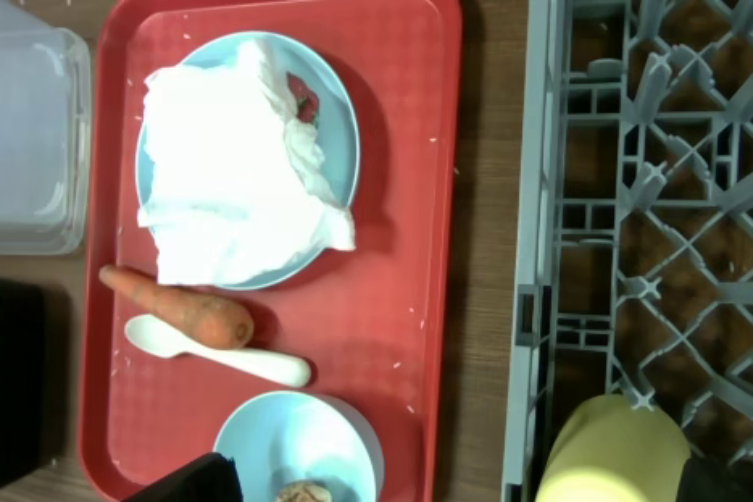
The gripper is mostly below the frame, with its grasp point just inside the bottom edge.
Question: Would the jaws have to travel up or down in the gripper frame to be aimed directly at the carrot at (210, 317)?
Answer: down

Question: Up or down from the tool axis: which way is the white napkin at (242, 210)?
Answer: down

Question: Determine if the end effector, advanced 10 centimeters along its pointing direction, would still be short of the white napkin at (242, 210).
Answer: yes

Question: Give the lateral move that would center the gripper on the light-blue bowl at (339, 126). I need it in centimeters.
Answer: left: 8.3 centimeters

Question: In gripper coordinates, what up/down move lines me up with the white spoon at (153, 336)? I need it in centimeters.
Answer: down: 12.8 centimeters

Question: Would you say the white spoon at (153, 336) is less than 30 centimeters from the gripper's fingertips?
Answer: no

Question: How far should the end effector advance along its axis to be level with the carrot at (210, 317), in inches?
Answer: 9.7 inches

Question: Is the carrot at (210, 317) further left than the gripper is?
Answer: yes

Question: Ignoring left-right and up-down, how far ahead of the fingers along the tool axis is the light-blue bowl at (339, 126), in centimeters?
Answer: 30.8 centimeters

